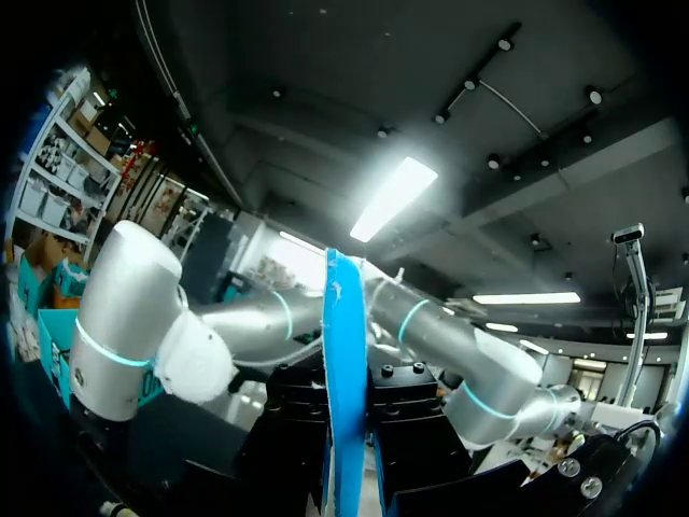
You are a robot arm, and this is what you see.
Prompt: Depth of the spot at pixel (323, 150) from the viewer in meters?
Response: 2.65 metres

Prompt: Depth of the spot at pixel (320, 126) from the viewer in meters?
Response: 2.29 metres

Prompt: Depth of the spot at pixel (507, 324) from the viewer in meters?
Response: 4.52 metres

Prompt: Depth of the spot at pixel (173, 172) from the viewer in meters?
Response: 3.29 metres

